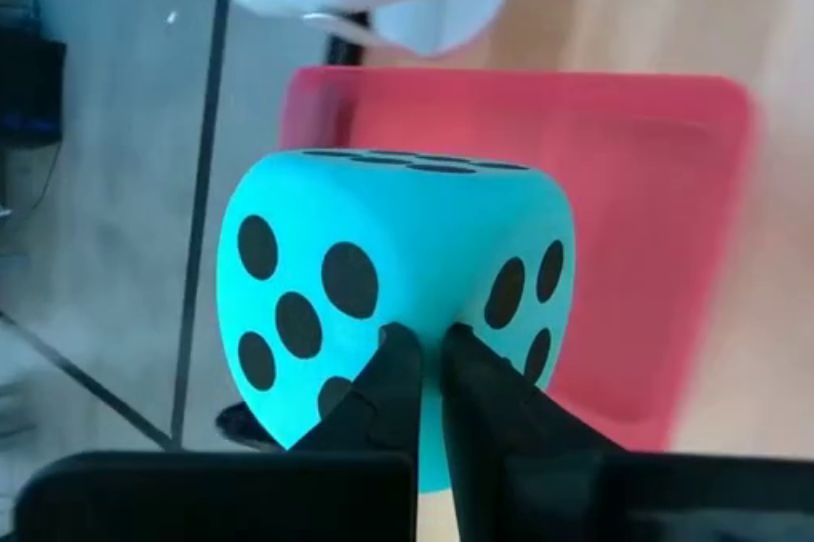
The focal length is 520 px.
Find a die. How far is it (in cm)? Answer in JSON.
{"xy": [379, 237], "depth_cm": 10.4}
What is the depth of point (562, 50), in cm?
29.6
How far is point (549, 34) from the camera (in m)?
0.299
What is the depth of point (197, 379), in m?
1.843
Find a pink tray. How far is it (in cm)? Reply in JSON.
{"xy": [638, 139], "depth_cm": 27.6}
